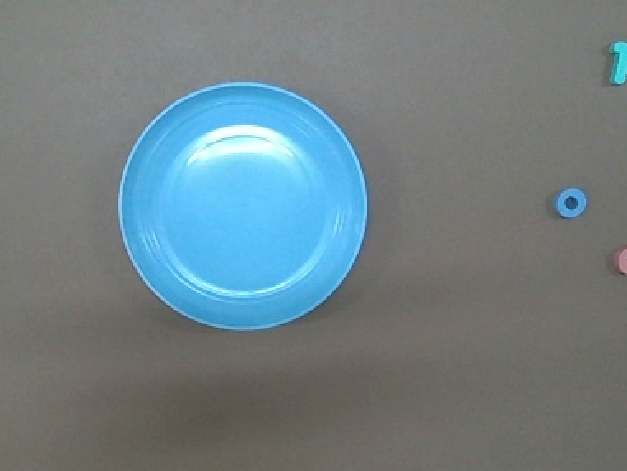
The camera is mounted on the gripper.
Prompt: What does the blue plate measure across? (in meters)
Response: 0.196 meters.

Prompt: What distance is the blue plate from the camera at? (in meters)
Response: 0.524 meters.

